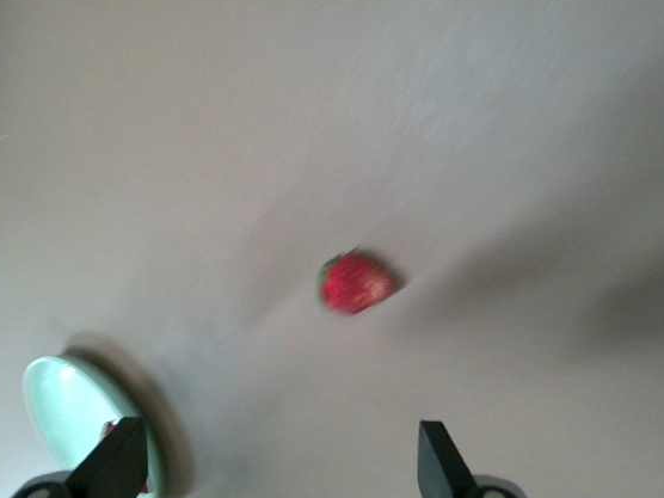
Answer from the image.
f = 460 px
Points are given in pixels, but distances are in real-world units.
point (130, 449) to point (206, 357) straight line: 22 centimeters
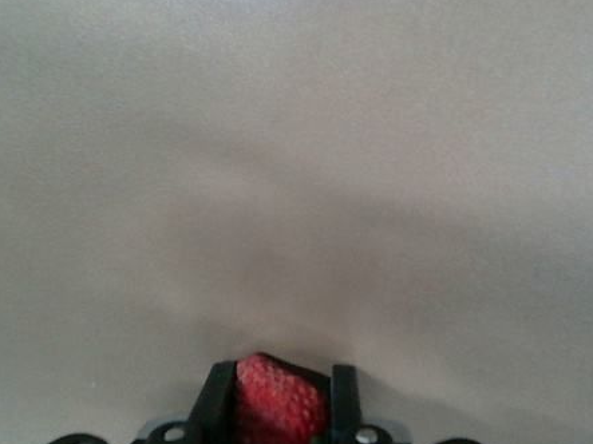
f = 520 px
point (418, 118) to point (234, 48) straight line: 5 centimeters
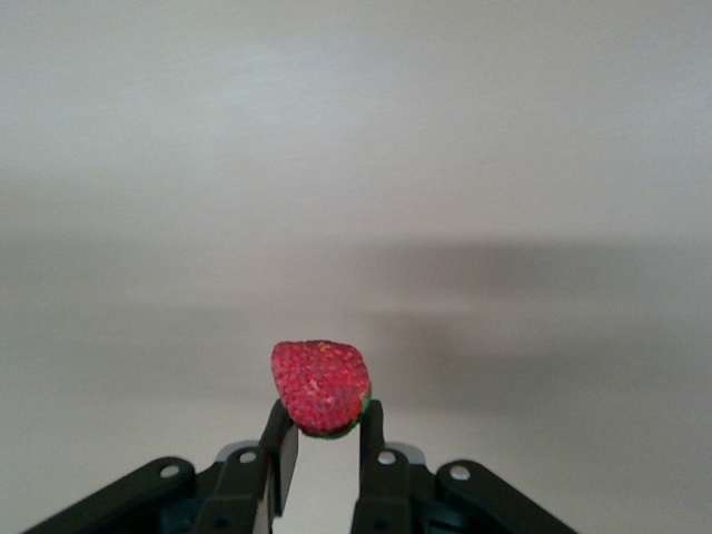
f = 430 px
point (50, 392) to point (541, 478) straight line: 34 centimeters
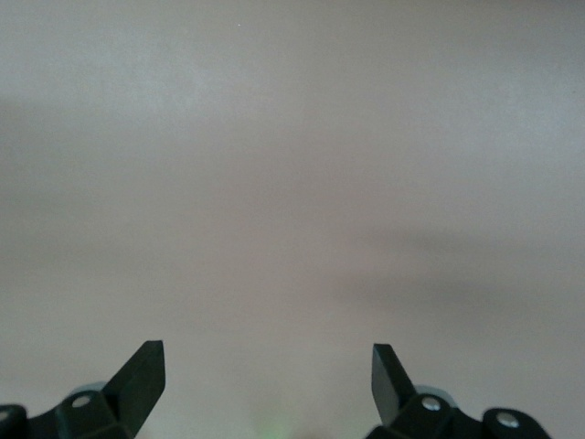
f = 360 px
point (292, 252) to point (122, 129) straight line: 33 centimeters
